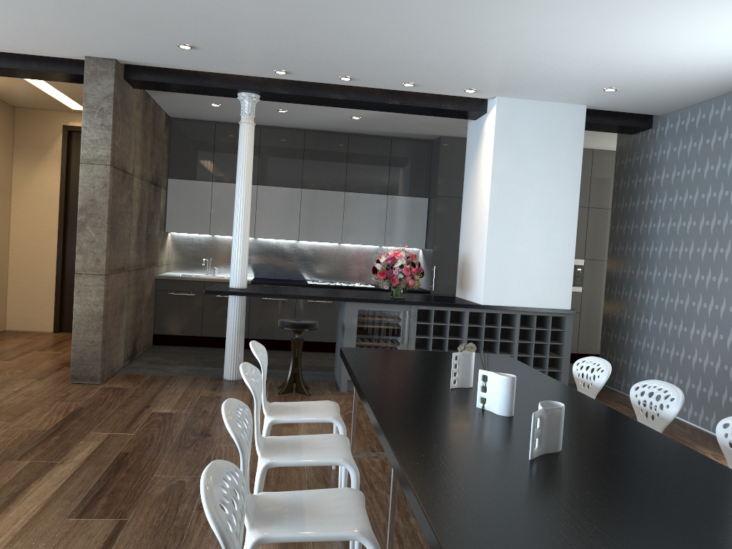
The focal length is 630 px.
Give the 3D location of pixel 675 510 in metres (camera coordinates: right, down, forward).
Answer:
(0.89, 0.68, 1.82)

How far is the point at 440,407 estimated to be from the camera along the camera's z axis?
2.85 m

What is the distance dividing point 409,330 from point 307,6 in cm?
323

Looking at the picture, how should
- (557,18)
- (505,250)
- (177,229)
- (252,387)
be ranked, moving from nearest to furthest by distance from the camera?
(252,387), (557,18), (505,250), (177,229)

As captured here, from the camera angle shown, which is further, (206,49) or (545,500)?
(206,49)

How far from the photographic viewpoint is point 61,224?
8554 millimetres

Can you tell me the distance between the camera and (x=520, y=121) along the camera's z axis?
6.28 m

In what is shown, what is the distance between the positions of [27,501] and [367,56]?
396 cm

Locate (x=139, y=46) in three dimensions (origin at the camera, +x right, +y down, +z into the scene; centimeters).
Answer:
(-190, -192, 533)

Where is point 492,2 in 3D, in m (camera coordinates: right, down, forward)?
(0.79, -1.69, 3.93)

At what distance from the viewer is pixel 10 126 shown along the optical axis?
8.33 meters

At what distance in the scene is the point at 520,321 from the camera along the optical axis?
22.1 feet

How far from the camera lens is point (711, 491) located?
78.6 inches

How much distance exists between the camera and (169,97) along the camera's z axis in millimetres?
7242

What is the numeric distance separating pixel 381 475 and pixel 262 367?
1.12 metres

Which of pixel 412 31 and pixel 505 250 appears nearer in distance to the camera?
pixel 412 31

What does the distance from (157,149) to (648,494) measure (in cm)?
712

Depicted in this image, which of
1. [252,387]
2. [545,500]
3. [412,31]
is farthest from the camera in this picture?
[412,31]

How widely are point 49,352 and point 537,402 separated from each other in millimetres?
6098

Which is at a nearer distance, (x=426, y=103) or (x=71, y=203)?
(x=426, y=103)

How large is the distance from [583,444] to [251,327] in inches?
248

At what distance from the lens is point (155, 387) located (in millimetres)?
5913

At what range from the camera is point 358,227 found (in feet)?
28.9
